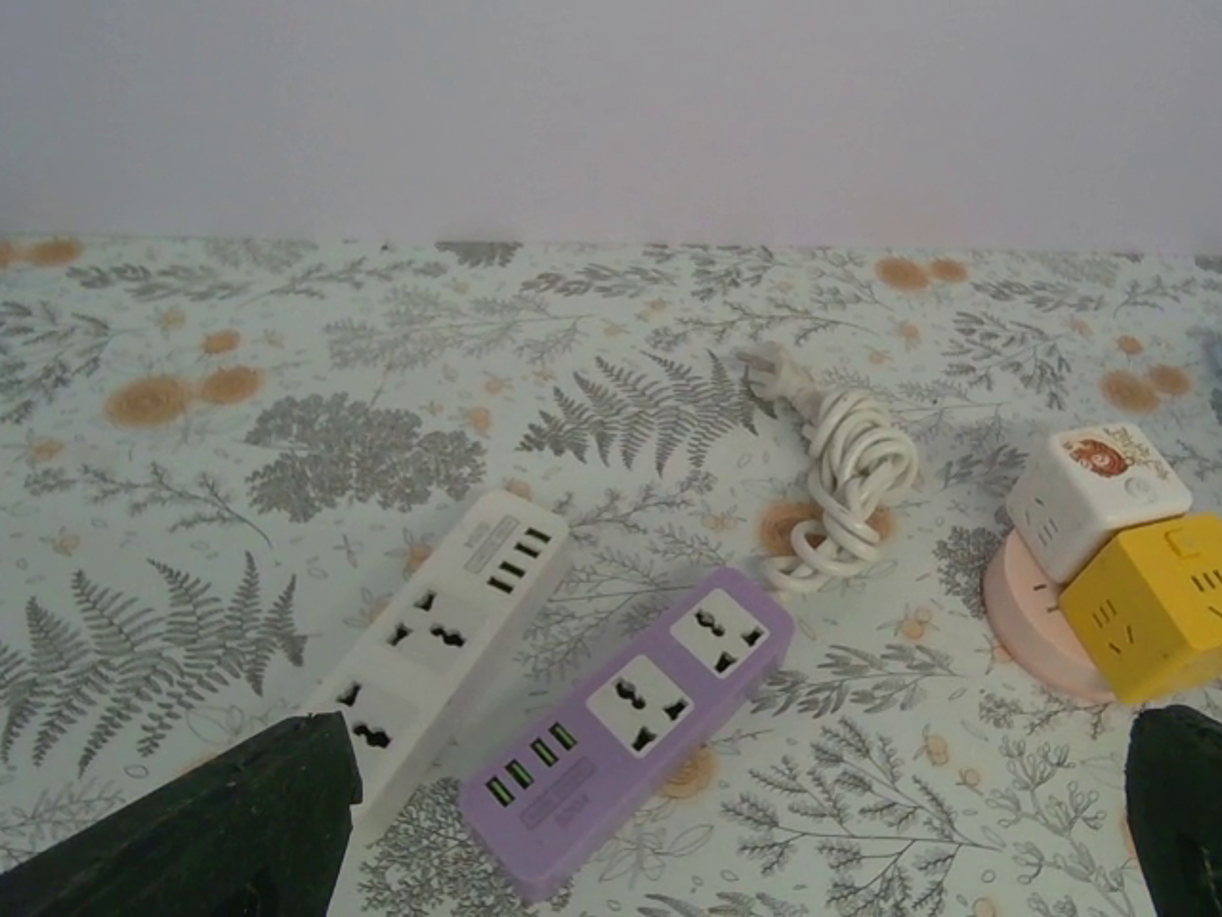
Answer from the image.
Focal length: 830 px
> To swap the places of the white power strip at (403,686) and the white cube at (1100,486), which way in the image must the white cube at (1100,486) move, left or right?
left
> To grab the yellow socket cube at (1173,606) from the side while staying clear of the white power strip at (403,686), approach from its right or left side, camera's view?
right
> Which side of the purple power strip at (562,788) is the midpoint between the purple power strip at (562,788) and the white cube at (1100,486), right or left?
right
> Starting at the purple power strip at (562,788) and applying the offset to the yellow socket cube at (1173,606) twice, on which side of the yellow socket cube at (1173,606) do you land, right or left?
right
